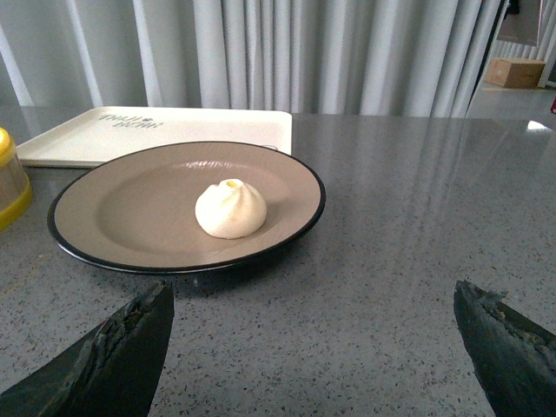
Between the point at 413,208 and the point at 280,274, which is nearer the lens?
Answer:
point at 280,274
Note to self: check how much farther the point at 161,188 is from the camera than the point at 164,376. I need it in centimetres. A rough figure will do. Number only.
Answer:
15
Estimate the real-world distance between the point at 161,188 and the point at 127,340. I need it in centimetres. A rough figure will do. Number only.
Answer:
29
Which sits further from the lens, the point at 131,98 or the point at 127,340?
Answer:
point at 131,98
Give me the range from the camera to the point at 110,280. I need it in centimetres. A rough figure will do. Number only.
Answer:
27
